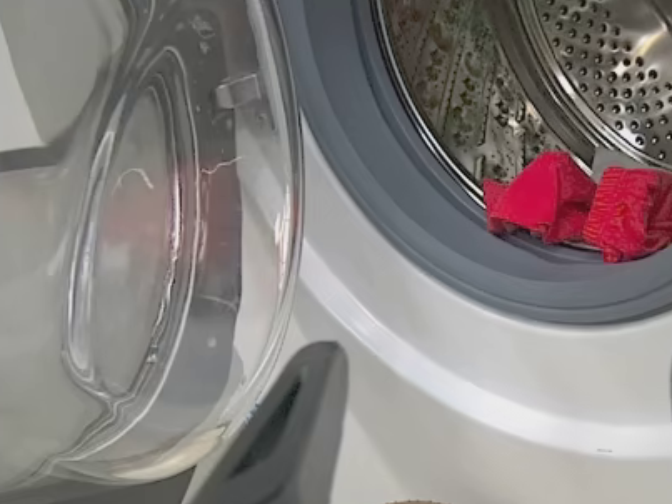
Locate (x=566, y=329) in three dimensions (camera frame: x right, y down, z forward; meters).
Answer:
(0.135, 0.046, 0.468)

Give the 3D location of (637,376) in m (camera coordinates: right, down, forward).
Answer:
(0.170, 0.071, 0.439)

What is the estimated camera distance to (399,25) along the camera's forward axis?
1.899ft

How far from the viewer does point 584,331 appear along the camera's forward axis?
0.456m

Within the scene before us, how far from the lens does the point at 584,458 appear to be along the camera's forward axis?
1.542 ft

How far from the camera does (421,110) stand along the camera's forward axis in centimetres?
59.9

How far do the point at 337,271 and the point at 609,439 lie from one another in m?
0.225

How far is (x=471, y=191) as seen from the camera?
578mm

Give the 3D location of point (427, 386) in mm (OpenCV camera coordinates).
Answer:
(62, 93, 552)

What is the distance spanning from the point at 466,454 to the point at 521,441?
0.057 metres

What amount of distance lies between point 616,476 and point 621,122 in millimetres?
421

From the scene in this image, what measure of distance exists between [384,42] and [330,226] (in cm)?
13.0

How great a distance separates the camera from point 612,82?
0.757 m

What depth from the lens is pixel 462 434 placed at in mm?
543

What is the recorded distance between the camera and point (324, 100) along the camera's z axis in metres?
0.530

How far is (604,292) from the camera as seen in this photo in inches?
16.90
